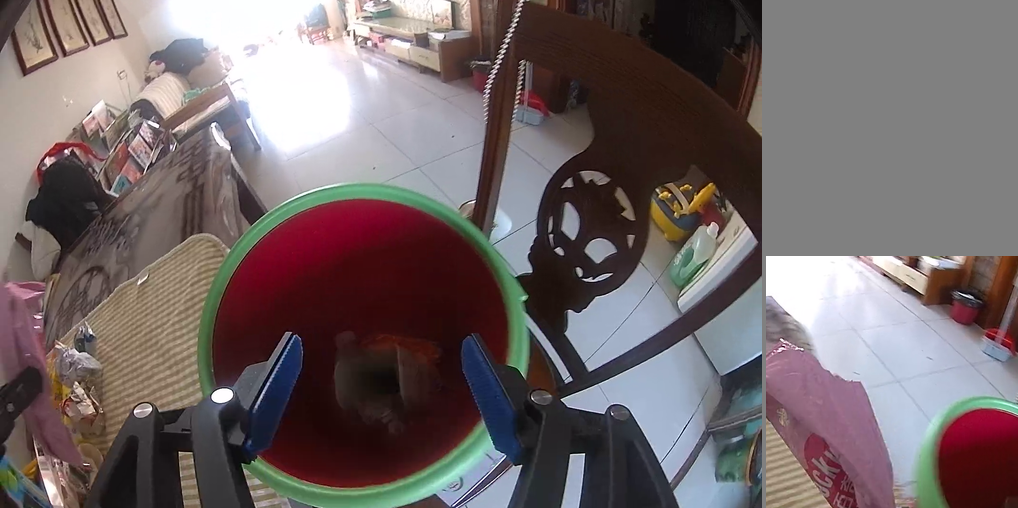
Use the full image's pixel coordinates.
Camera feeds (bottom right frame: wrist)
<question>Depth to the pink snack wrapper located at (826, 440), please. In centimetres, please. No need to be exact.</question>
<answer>about 9 cm</answer>
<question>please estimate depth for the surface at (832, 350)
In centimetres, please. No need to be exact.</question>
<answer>about 182 cm</answer>
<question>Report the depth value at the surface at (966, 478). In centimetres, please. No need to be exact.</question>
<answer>about 41 cm</answer>
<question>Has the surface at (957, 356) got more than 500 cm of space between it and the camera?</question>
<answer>no</answer>
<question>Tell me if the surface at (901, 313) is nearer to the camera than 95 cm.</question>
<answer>no</answer>
